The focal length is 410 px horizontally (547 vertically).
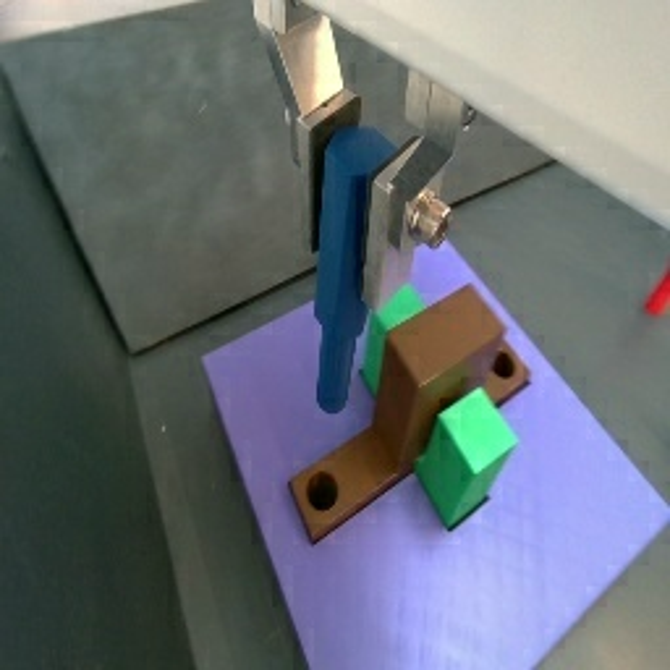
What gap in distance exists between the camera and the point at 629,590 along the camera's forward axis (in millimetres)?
283

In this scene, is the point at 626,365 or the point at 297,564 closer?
the point at 297,564

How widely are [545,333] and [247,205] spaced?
30.4 centimetres

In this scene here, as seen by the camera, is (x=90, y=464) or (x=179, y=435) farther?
(x=179, y=435)

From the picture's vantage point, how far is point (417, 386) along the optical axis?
0.20 meters

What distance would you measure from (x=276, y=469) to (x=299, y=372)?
6.0 cm

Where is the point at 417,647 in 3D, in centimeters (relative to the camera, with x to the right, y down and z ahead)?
(4.8, 12.3, 21.4)

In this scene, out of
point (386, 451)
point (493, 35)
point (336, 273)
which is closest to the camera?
point (493, 35)

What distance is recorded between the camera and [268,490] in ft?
0.84

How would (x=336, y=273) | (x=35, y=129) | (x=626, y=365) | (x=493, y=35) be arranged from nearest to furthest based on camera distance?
(x=493, y=35) < (x=336, y=273) < (x=35, y=129) < (x=626, y=365)

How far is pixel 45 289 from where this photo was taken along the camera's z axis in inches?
11.06

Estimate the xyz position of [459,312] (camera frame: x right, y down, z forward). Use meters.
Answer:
(0.072, -0.010, 0.224)

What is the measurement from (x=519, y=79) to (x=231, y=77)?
0.37 metres

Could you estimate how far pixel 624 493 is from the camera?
26.0 cm

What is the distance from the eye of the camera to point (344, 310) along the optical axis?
153mm

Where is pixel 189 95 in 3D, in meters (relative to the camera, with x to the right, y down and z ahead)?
(-0.124, -0.164, 0.366)

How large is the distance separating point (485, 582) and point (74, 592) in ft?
0.70

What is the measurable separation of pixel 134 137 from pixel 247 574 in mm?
286

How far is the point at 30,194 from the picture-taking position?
1.047ft

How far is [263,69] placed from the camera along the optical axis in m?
0.39

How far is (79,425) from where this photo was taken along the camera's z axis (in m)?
0.25

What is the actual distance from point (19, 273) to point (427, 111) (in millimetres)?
269

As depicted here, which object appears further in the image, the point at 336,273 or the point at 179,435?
the point at 179,435
